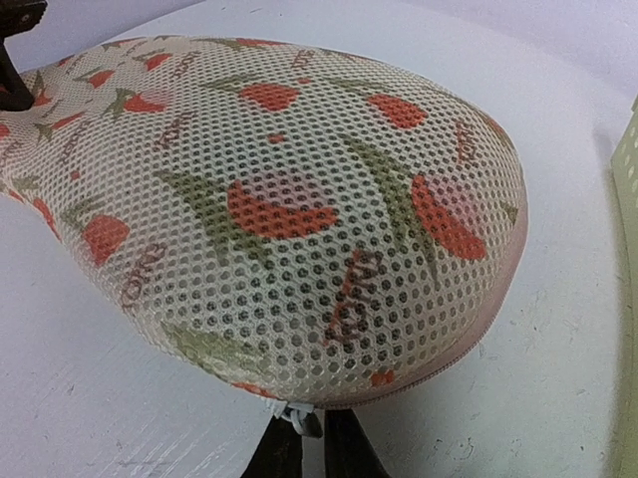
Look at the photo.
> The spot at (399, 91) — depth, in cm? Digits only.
10.9
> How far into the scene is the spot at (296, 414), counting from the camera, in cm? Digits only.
7.4
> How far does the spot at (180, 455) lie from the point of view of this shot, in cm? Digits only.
9.9
